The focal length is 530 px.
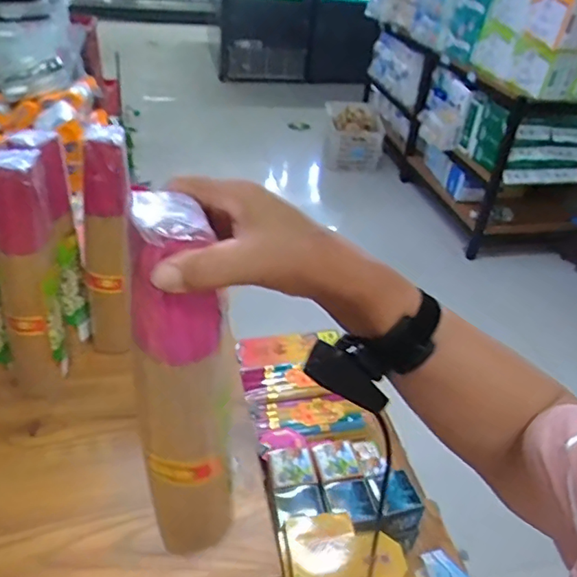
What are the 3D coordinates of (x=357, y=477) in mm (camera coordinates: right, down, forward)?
(112, 308, 862)

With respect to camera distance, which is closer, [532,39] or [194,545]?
[194,545]

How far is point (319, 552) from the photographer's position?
72.2 cm

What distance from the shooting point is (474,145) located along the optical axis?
2362 millimetres

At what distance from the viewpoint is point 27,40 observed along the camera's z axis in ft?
6.437

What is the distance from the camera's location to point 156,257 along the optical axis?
30.9 centimetres

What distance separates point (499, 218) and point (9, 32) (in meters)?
2.051

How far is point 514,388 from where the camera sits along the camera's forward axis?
379mm

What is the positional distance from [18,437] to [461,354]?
22.34 inches

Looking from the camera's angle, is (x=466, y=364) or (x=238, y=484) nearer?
(x=466, y=364)

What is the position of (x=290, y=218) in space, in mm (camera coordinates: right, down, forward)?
(1, -44, 334)

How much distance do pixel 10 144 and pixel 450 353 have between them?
53.5cm

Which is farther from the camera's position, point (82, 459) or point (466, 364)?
point (82, 459)

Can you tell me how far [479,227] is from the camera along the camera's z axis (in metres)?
2.454

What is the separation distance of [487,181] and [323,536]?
189.0cm

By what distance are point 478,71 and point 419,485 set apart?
211.0 centimetres

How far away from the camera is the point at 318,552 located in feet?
2.370

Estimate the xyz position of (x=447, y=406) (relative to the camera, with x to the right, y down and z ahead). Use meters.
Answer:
(0.117, 0.088, 0.391)

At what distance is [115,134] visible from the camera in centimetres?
66.1

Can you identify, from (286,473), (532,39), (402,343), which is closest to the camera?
(402,343)

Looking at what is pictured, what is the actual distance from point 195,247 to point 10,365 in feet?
1.730

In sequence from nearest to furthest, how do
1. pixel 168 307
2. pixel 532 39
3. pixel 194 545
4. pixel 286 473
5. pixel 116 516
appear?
pixel 168 307, pixel 194 545, pixel 116 516, pixel 286 473, pixel 532 39

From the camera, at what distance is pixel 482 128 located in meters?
2.276
